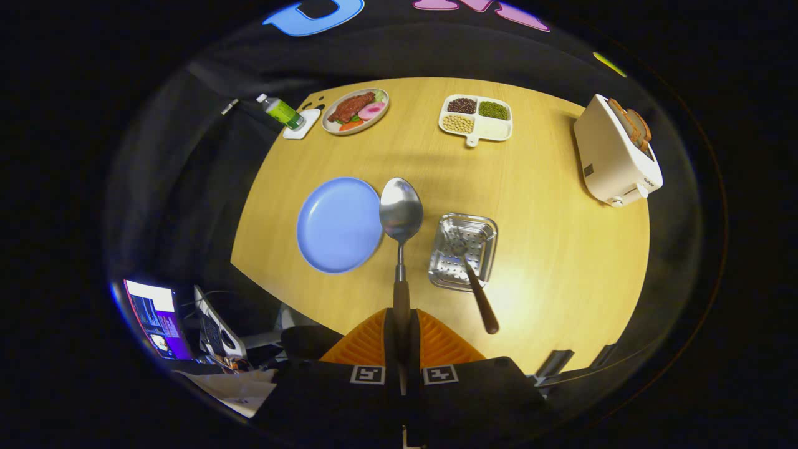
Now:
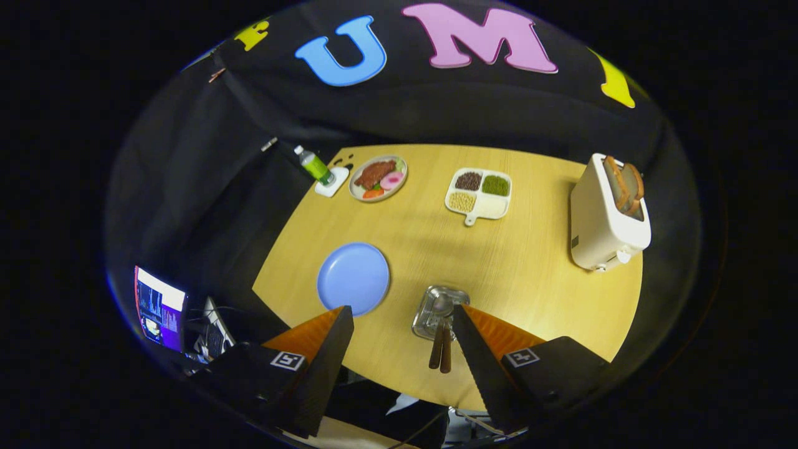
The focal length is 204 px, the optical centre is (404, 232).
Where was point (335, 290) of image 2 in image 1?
[319, 239]
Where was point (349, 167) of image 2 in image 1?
[320, 107]
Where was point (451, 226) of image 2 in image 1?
[449, 148]
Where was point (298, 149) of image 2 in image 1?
[261, 98]
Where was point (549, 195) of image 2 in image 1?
[551, 126]
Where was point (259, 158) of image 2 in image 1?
[219, 123]
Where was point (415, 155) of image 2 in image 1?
[396, 87]
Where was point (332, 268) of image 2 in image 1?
[313, 212]
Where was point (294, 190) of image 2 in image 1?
[261, 145]
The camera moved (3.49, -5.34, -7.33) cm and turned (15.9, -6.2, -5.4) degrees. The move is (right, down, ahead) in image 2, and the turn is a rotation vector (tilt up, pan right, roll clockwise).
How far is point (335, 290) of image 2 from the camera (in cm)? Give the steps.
Same point in image 1: (319, 239)
Lens distortion: too large to triangulate
Depth ~ 46.5 cm
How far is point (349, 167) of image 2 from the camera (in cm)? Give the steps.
Same point in image 1: (320, 107)
Lens distortion: too large to triangulate
Depth ~ 73.6 cm
